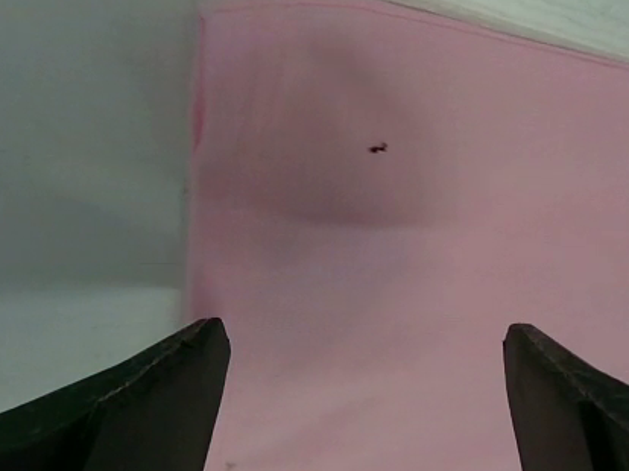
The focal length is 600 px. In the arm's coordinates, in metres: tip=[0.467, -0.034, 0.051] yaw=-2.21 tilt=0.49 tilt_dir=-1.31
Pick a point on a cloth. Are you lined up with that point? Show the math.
Cloth: pixel (420, 183)
Going straight down, the gripper lands at: (333, 279)
Offset right in the image ≈ 0.026 m
Offset up in the image ≈ 0.028 m
Image right, in the arm's axes = (cos(yaw), sin(yaw)) = (cos(-2.21), sin(-2.21)) = (-0.597, -0.803)
Image up, in the arm's axes = (-sin(yaw), cos(yaw)) = (0.803, -0.597)
Move = offset right × image right + offset up × image up = 0.026 × (-0.597, -0.803) + 0.028 × (0.803, -0.597) = (0.007, -0.038) m
New position = tip + move = (0.467, -0.034) + (0.007, -0.038) = (0.474, -0.072) m
Length of the move = √(0.007² + (-0.038)²) = 0.039 m
Lined up (within 0.02 m)? 0.039 ≥ 0.02, so no
